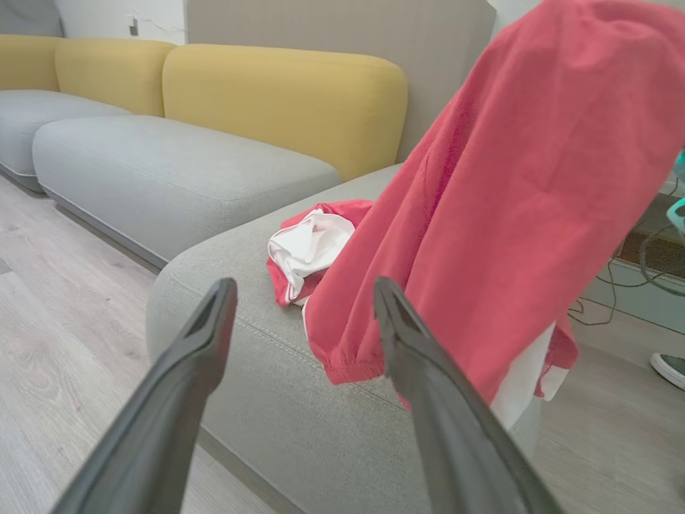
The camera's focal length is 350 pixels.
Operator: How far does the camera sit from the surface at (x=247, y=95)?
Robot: 134.6 centimetres.
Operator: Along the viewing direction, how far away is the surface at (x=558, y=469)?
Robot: 69.6 centimetres.
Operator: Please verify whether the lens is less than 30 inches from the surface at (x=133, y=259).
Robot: No.
